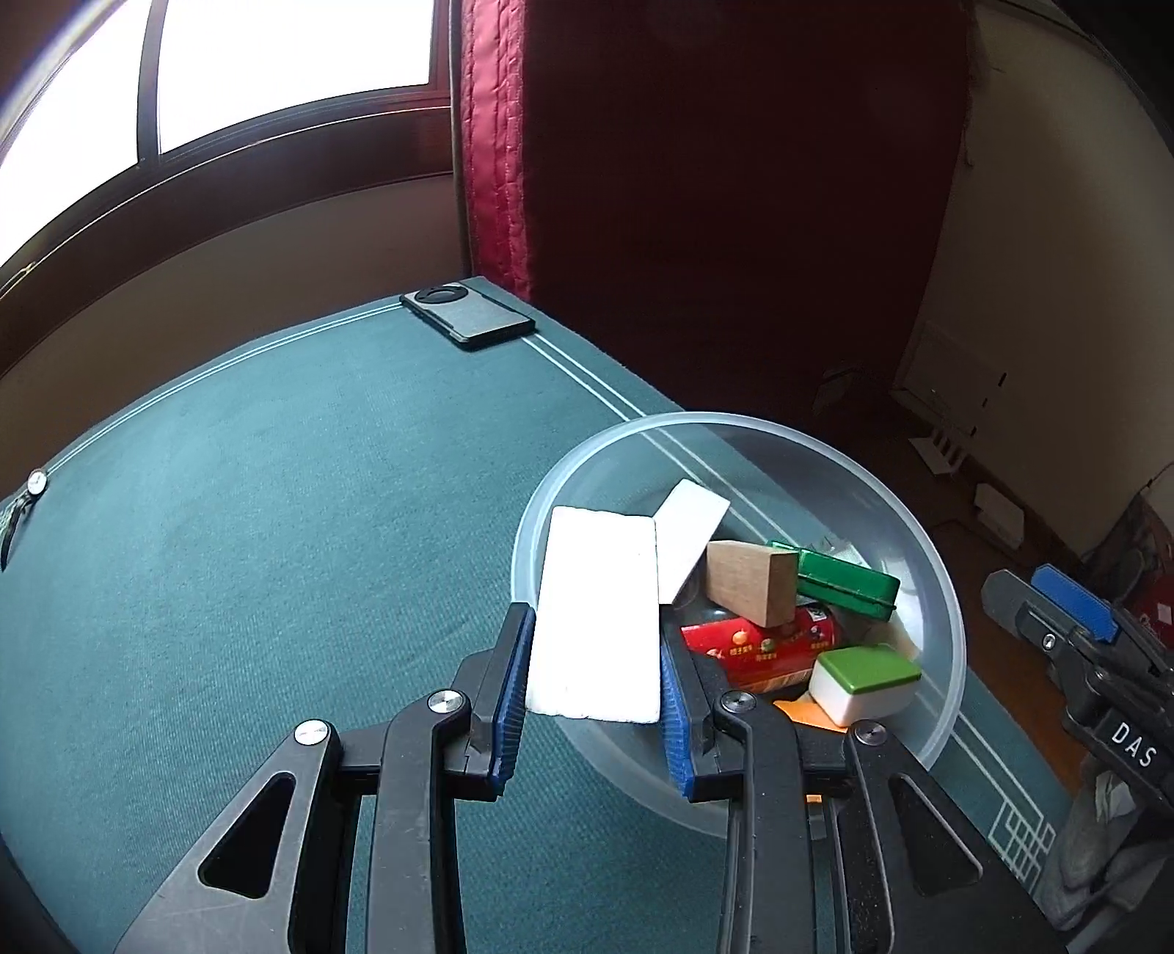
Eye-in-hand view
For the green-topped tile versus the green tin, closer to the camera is the green-topped tile.
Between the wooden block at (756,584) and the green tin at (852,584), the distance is 0.043 meters.
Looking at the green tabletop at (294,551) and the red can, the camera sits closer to the red can.
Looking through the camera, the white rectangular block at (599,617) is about 0.104 meters away.
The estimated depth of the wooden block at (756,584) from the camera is 0.160 meters.
